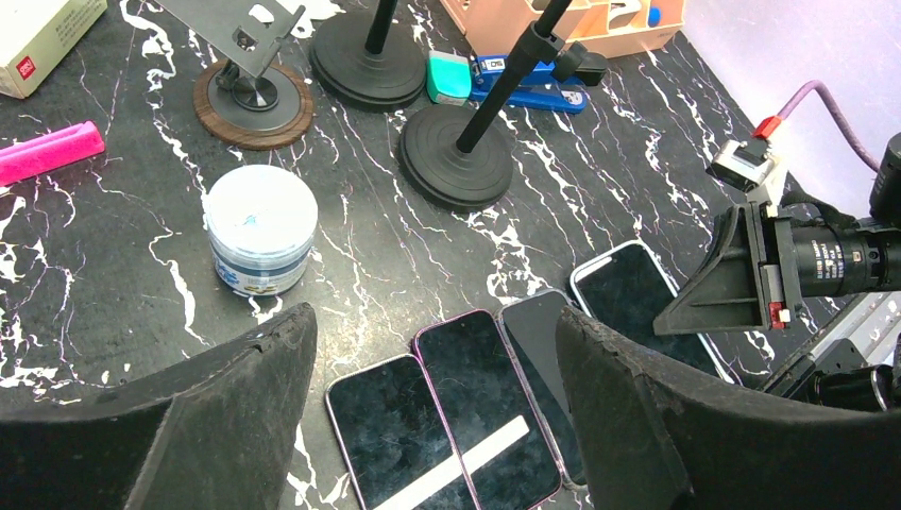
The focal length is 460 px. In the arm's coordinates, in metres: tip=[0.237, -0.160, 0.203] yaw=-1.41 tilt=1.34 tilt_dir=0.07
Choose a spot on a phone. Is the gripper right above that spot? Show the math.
Phone: pixel (498, 438)
Going straight down, the gripper lands at: (338, 397)
Gap right in the picture ≈ 0.118 m
Gap up in the picture ≈ -0.022 m
Picture right, in the arm's axes = (cos(yaw), sin(yaw)) = (cos(-1.41), sin(-1.41)) = (0.160, -0.987)
Picture up, in the arm's axes = (-sin(yaw), cos(yaw)) = (0.987, 0.160)
Move = gap right × picture right + gap up × picture up = 0.118 × (0.160, -0.987) + (-0.022) × (0.987, 0.160) = (-0.003, -0.120) m
Goal = tip + move = (0.237, -0.160) + (-0.003, -0.120) = (0.234, -0.280) m
Length of the move = √((-0.003)² + (-0.120)²) = 0.120 m
Lined up (within 0.02 m)? 0.120 ≥ 0.02, so no
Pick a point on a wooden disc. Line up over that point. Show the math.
Wooden disc: pixel (257, 140)
Going straight down, the gripper lands at: (338, 397)
Gap right in the picture ≈ -0.083 m
Gap up in the picture ≈ 0.193 m
Picture right, in the arm's axes = (cos(yaw), sin(yaw)) = (cos(-1.41), sin(-1.41)) = (0.160, -0.987)
Picture up, in the arm's axes = (-sin(yaw), cos(yaw)) = (0.987, 0.160)
Move = gap right × picture right + gap up × picture up = -0.083 × (0.160, -0.987) + 0.193 × (0.987, 0.160) = (0.177, 0.113) m
Goal = tip + move = (0.237, -0.160) + (0.177, 0.113) = (0.414, -0.047) m
Length of the move = √(0.177² + 0.113²) = 0.210 m
Lined up before the move (within 0.02 m)? 0.210 ≥ 0.02, so no
